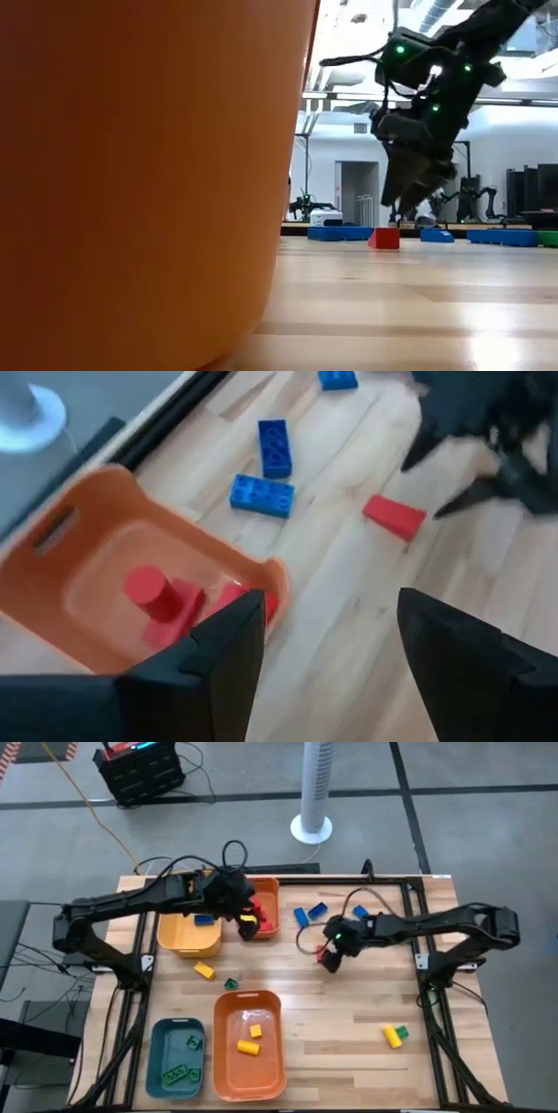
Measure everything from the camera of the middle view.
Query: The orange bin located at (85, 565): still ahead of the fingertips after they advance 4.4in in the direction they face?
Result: yes
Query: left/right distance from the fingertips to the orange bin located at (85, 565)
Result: Roughly 0.215m left.
